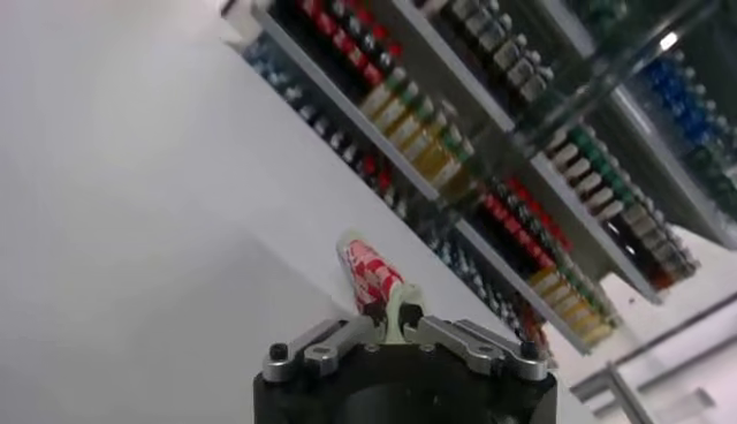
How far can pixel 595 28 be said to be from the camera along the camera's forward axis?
4.295ft

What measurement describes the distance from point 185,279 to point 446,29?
4.297 ft

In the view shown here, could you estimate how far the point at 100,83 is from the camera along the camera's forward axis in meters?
0.263

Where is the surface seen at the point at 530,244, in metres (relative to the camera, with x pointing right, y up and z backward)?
(0.635, -0.104, -1.488)

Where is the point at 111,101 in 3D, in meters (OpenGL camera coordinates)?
(-0.177, 0.080, -0.259)

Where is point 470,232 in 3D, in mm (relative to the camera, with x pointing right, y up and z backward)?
(389, -53, -1454)

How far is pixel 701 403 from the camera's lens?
1399mm

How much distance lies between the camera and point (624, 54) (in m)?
1.187

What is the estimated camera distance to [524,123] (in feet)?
4.265

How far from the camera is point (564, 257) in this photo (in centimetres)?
153.6

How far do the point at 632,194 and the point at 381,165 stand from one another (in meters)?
0.965

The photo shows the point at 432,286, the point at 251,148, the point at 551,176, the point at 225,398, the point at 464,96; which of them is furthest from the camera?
the point at 464,96

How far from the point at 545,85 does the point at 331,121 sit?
0.816 m

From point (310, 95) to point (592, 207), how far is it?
119.2 centimetres

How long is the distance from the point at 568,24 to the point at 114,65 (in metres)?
1.427

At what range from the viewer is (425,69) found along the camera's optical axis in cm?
157.1

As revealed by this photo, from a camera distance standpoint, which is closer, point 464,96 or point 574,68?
point 574,68

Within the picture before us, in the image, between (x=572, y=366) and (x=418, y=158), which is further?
(x=572, y=366)

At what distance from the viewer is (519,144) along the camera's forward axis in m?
1.241

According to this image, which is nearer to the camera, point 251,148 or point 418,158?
point 251,148

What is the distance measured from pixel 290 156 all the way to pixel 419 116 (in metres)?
1.006

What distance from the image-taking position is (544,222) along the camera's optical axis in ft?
4.856

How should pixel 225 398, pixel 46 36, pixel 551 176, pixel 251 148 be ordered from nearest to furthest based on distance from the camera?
pixel 225 398
pixel 46 36
pixel 251 148
pixel 551 176
